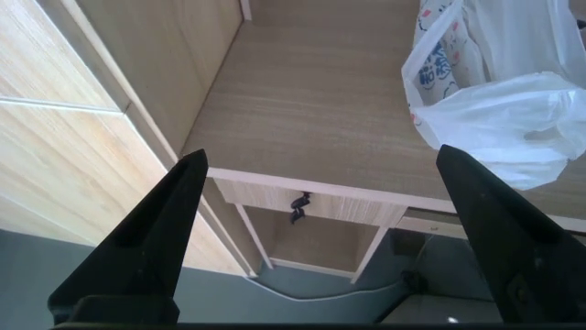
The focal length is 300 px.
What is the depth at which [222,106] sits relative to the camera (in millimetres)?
446

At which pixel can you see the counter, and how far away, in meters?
(311,109), 0.439 meters

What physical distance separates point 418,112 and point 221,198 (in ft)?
1.225

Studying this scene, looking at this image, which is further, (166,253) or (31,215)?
(31,215)

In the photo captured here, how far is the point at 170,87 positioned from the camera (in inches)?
14.22

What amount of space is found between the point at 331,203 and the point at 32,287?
1.214 metres

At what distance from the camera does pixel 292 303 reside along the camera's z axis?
961 millimetres

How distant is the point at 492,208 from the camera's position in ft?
0.305

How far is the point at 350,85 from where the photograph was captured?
46.3 centimetres

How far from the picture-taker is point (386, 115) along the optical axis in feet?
1.408

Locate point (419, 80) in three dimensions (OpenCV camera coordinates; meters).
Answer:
(0.193, -0.140, 0.446)

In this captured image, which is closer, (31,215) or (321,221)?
(31,215)

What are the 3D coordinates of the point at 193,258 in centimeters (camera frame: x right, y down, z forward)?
(-27.4, 23.9, 83.1)

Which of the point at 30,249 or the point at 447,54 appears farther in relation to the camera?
the point at 30,249

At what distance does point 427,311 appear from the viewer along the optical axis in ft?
3.042

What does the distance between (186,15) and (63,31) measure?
6.98 inches

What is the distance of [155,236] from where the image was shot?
8.6 centimetres

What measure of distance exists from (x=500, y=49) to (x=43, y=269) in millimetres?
1497
